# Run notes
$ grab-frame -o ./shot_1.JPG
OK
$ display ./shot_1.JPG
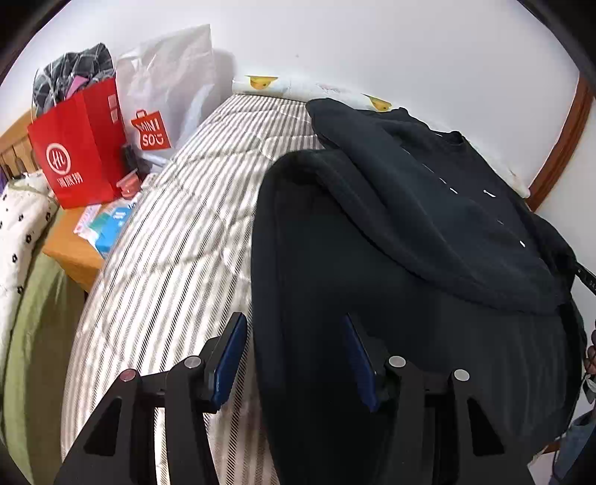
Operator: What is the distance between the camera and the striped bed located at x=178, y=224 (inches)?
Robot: 6.5 inches
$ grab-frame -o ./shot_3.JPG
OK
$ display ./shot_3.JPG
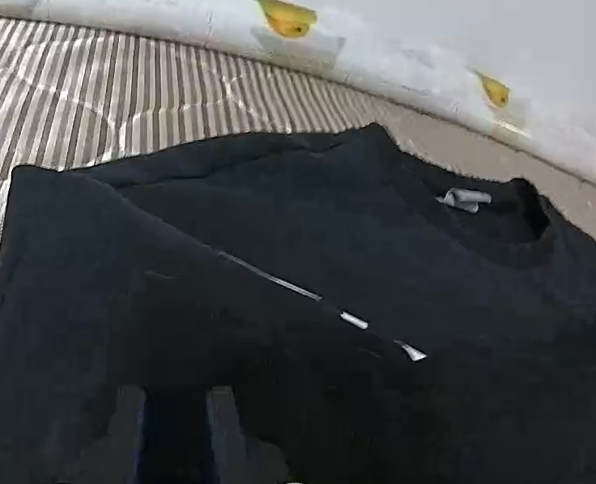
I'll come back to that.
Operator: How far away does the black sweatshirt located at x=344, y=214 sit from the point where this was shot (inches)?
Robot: 10.3 inches
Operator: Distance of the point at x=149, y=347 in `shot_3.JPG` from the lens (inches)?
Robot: 5.9 inches
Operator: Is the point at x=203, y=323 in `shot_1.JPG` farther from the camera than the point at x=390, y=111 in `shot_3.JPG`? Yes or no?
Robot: No
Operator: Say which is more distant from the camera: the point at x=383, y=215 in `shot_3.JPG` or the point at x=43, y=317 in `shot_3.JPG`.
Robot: The point at x=383, y=215 in `shot_3.JPG`
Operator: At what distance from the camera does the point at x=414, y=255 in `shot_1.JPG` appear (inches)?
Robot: 6.2 inches
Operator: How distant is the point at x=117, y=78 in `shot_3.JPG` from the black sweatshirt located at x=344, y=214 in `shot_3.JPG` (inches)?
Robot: 6.7 inches
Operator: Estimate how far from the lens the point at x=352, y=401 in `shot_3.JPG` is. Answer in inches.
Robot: 7.1 inches
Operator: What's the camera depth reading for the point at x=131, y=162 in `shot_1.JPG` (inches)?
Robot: 14.5 inches
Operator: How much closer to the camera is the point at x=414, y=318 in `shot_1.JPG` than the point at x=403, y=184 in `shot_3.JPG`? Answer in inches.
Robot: 6.1 inches
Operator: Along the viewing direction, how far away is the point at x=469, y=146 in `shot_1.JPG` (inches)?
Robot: 14.1 inches
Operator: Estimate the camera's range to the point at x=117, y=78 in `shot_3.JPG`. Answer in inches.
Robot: 11.6 inches
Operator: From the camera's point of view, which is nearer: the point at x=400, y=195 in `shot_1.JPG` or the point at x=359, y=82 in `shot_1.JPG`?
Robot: The point at x=400, y=195 in `shot_1.JPG`
